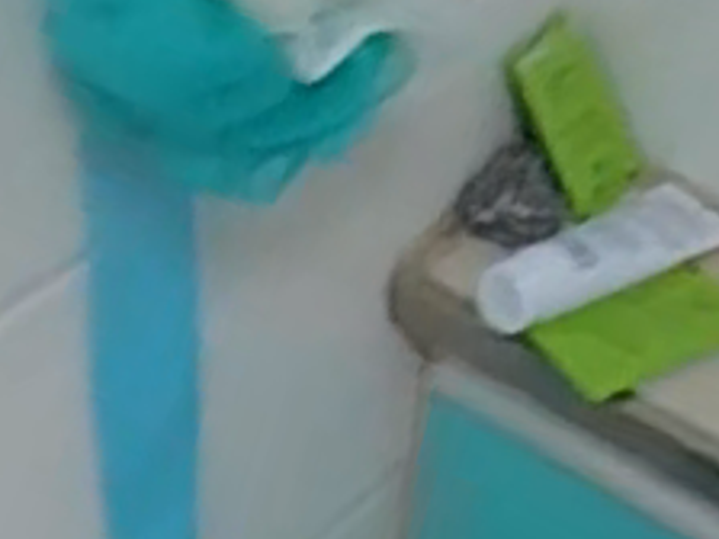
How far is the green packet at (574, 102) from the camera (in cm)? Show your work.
Edge pixels: (535, 33), (618, 199)
Actual size ~ 10.4 cm
Apparent size = sqrt((618 - 535)**2 + (199 - 33)**2) = 186 px
Focal length ~ 1870 px
Depth = focal length * actual size / apparent size = 1870 * 10.4 / 186 = 104.6 cm
